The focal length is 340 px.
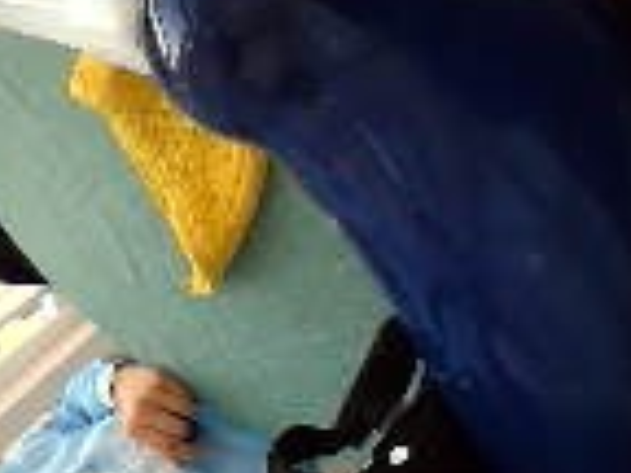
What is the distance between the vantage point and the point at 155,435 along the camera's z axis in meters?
0.292

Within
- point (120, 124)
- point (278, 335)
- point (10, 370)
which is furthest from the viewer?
point (10, 370)

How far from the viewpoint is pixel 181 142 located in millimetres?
199

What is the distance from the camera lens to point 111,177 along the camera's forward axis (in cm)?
23.6

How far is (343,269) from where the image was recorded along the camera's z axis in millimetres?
223

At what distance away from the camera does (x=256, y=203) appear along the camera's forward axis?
0.211 meters

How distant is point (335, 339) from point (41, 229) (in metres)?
0.326

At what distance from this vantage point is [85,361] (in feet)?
4.294

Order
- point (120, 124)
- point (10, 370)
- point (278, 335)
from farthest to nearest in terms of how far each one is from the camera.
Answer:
point (10, 370), point (278, 335), point (120, 124)

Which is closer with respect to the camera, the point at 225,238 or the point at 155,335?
the point at 225,238

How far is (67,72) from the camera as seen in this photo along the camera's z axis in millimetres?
196

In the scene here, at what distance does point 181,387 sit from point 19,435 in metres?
1.391

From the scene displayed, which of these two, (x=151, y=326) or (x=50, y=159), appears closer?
(x=50, y=159)

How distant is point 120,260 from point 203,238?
0.431 feet

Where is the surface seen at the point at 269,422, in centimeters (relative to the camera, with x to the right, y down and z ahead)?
(-3.7, 19.9, 33.9)

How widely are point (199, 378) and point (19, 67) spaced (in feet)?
1.179

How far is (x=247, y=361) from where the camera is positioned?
29.6 cm

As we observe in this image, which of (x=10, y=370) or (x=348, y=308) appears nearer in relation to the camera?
(x=348, y=308)

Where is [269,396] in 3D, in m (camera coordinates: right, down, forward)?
(-0.036, 0.154, 0.313)

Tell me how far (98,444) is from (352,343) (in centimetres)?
36.3

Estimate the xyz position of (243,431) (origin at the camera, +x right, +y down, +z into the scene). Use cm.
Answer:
(-7.1, 23.3, 36.5)

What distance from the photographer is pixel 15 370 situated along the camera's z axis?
3.434 ft

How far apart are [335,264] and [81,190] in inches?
8.72
